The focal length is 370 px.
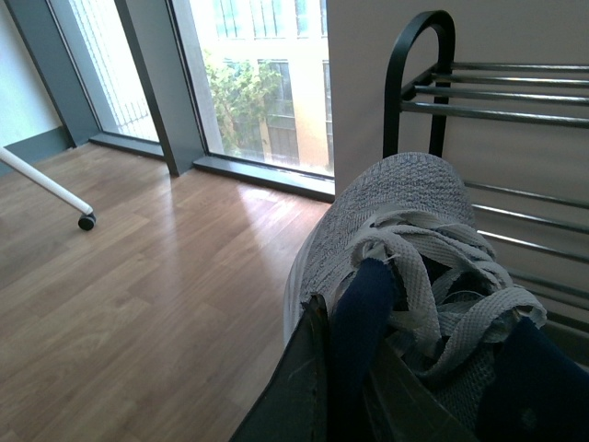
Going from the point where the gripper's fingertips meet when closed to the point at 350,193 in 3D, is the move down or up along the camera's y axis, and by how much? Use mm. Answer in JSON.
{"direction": "up", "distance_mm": 35}

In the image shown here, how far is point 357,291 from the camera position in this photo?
73 mm

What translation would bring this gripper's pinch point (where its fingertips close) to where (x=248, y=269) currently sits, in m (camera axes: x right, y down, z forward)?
(-0.135, 0.098, 0.912)

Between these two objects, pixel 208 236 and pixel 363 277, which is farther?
pixel 208 236

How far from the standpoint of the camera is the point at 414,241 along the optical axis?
10.6cm

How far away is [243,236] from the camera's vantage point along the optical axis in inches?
45.38

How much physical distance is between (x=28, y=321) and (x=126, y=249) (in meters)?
0.321

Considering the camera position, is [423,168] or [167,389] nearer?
[423,168]

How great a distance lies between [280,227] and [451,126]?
0.729m

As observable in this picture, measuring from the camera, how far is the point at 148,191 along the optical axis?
1.489 m

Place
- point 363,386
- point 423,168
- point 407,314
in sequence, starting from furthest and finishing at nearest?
point 423,168 → point 407,314 → point 363,386

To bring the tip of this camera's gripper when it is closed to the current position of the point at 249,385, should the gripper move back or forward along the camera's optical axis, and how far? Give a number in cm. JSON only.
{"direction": "forward", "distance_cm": 61.7}

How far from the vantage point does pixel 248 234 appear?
3.805 ft

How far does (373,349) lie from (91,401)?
0.850 meters

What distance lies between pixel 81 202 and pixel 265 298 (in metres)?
0.824

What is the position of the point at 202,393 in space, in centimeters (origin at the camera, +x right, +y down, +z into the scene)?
(-18.0, 32.9, 71.6)

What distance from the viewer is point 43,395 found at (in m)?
0.754

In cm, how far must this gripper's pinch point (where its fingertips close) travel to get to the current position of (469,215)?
8.1

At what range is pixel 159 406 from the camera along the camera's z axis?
705 millimetres

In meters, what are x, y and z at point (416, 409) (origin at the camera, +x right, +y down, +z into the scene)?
(0.021, 0.031, 0.062)

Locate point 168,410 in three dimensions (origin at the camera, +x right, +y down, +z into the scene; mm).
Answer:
(-239, 352, 697)

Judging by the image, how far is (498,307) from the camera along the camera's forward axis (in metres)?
0.088

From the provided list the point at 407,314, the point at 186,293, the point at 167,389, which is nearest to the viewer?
the point at 407,314

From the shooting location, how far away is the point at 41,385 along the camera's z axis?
775 millimetres

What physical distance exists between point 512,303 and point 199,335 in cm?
82.7

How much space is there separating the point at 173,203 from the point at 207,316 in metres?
0.632

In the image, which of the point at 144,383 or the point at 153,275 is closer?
the point at 144,383
